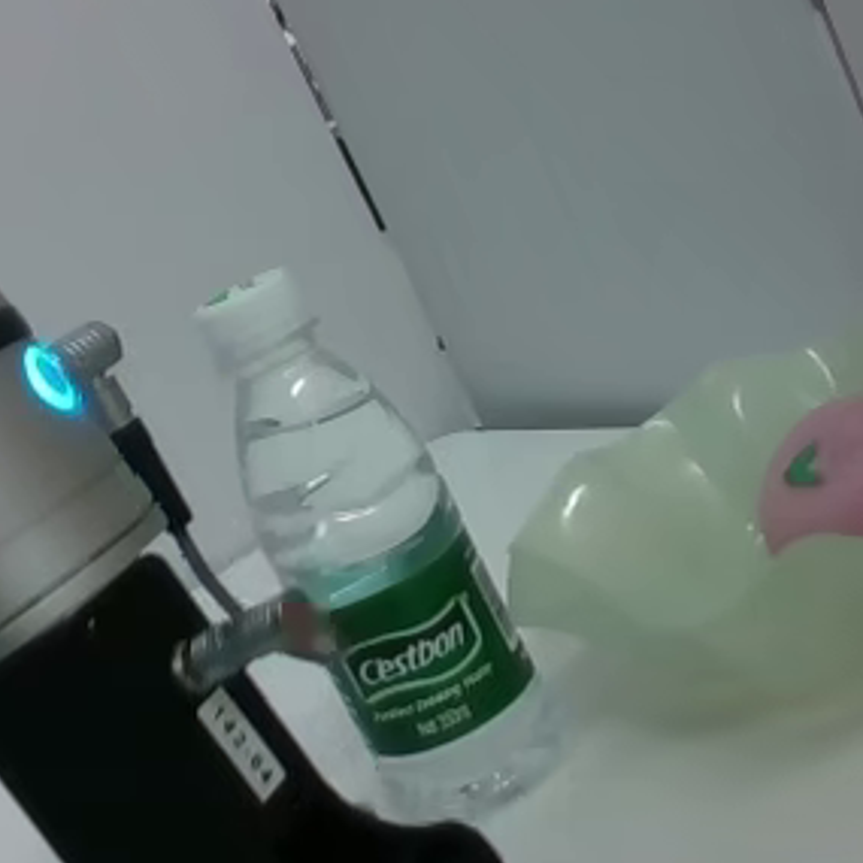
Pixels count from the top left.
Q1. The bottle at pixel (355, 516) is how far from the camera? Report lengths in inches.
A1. 21.4 inches.

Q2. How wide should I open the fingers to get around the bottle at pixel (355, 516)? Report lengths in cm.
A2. 5.5 centimeters.

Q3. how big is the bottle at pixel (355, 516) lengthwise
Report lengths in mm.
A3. 179 millimeters.

